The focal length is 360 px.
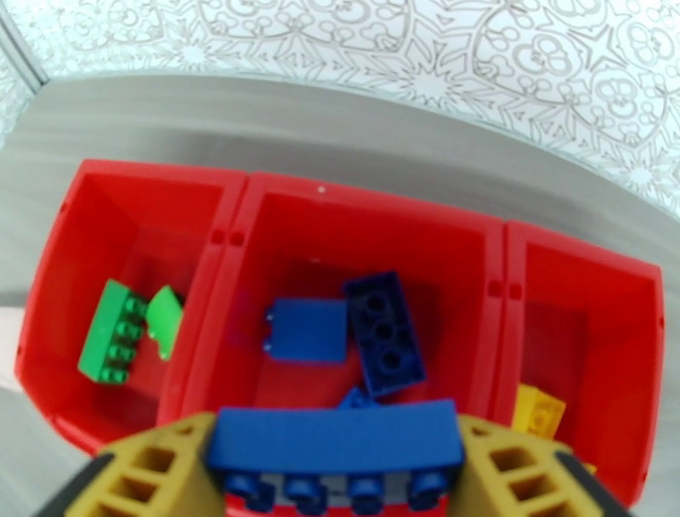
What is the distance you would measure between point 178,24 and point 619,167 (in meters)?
0.464

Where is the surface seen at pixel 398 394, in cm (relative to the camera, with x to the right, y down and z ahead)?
(3.5, 7.7, 19.4)

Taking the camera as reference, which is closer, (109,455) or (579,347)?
(109,455)

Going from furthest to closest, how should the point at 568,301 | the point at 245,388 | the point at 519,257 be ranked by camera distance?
the point at 568,301 > the point at 245,388 > the point at 519,257

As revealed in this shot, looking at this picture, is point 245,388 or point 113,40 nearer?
point 245,388

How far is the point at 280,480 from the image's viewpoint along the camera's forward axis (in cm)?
7.5

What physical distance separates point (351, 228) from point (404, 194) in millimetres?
89

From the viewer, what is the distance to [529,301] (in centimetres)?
21.1

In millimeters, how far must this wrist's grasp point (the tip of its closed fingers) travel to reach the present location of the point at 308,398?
111

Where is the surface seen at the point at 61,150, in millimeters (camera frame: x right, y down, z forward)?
(-298, -119, 276)

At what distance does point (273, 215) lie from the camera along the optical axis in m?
0.169

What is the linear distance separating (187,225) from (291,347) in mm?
107

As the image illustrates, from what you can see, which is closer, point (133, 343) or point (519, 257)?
point (519, 257)

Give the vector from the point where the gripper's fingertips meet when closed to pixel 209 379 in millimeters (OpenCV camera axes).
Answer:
(-52, -3, 37)

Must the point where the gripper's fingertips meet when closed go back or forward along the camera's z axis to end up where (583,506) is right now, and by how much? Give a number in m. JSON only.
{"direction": "back", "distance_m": 0.050}

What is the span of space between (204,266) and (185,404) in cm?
5.8

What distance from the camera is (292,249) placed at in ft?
0.680

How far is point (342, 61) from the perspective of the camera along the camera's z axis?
0.913 ft

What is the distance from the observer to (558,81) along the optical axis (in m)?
0.213

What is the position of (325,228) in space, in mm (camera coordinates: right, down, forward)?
(-5, -16, 175)

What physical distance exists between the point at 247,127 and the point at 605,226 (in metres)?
0.314

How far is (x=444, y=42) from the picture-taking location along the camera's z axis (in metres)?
0.226

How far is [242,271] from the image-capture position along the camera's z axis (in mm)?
146

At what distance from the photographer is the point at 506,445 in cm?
6.9

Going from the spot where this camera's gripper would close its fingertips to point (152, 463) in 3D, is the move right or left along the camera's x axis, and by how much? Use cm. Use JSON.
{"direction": "left", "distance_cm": 4.7}

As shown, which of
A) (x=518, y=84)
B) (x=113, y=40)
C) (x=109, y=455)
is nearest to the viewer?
(x=109, y=455)
